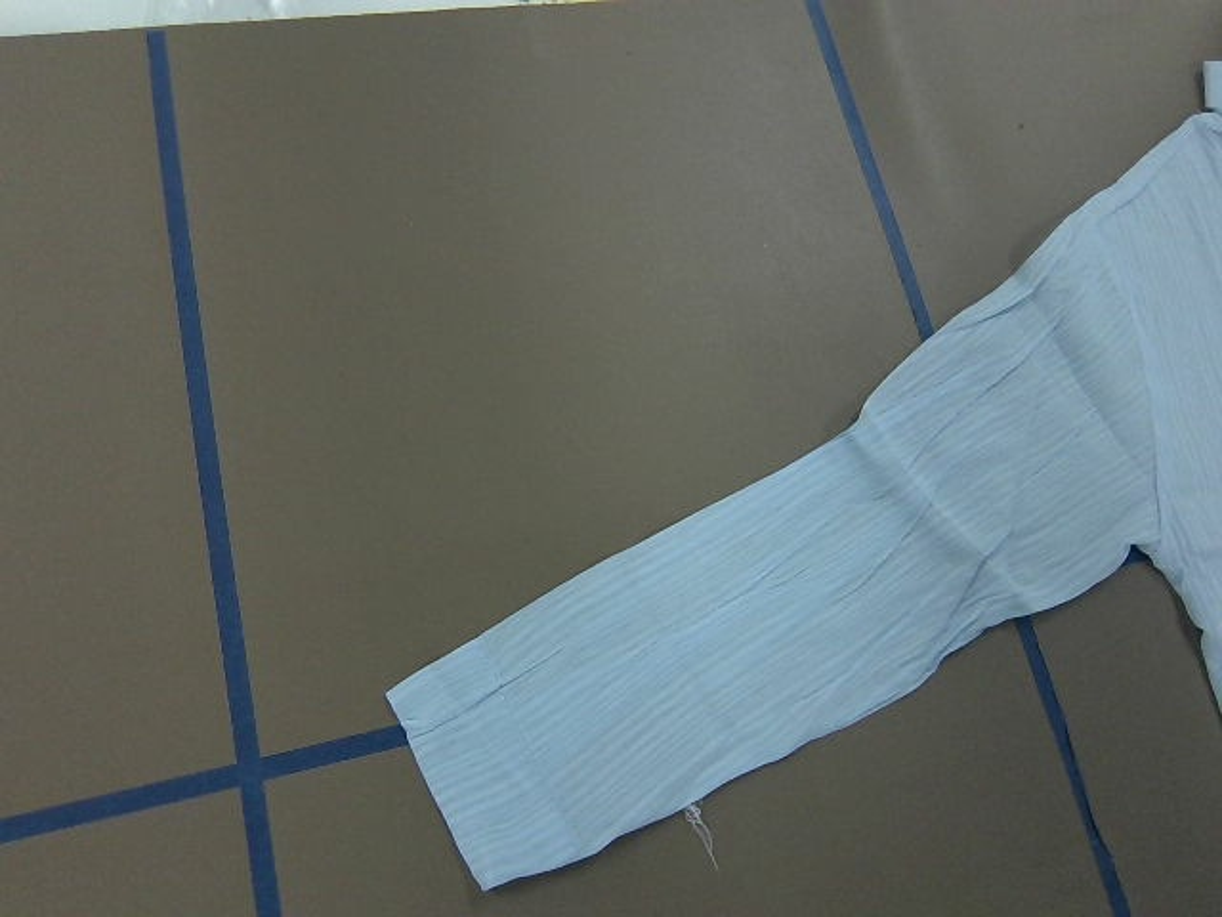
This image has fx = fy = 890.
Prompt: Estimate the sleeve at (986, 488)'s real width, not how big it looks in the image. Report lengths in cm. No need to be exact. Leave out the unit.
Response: 13

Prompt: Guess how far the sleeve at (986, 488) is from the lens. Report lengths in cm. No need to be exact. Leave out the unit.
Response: 50

